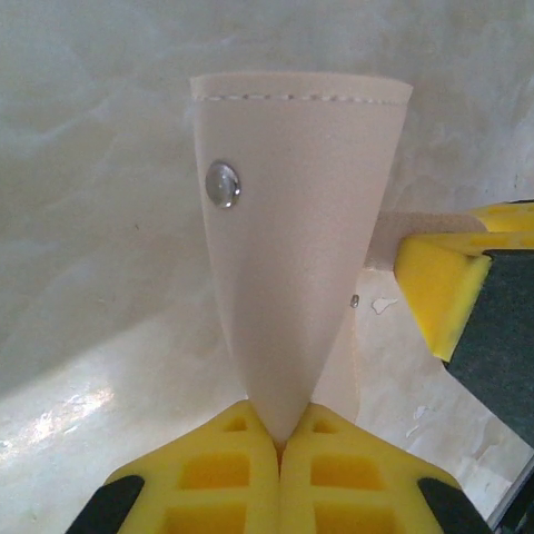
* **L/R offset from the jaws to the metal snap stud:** 1.0 centimetres to the left
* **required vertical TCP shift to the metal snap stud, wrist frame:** 5.3 centimetres up
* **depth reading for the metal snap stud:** 7.5 centimetres
